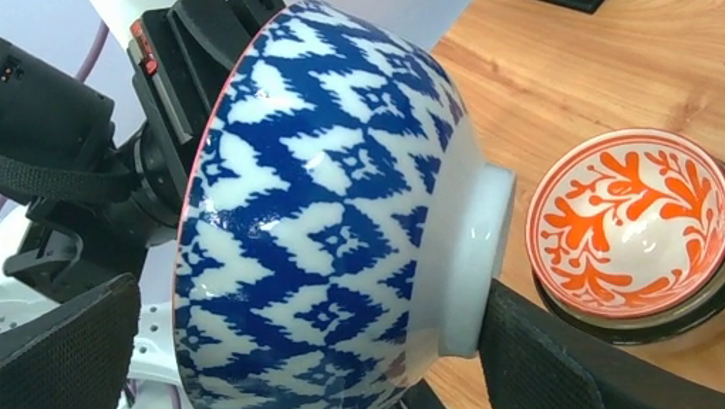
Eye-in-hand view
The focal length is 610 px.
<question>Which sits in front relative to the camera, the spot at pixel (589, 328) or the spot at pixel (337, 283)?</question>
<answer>The spot at pixel (337, 283).</answer>
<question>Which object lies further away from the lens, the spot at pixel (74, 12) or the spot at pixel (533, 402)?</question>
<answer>The spot at pixel (74, 12).</answer>
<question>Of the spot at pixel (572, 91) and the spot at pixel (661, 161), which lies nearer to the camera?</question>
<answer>The spot at pixel (661, 161).</answer>
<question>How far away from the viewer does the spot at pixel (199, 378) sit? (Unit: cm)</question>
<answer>12.6 cm.</answer>
